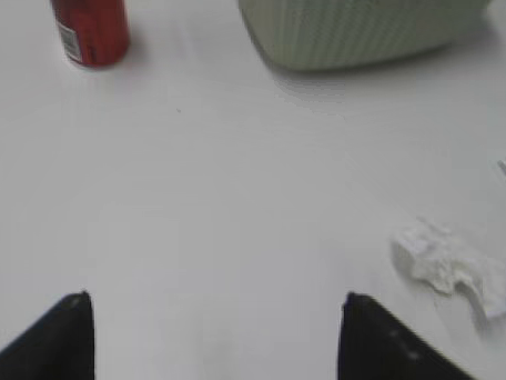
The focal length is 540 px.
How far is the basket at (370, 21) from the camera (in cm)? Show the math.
Actual size ≈ 18.6 cm
Edge pixels: (240, 3), (487, 3)
Size in the image = 487 - 240 = 247 px
Depth = focal length * actual size / size in the image = 540 * 18.6 / 247 = 40.7 cm
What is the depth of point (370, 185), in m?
0.404
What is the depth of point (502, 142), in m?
0.422
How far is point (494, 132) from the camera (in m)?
0.427
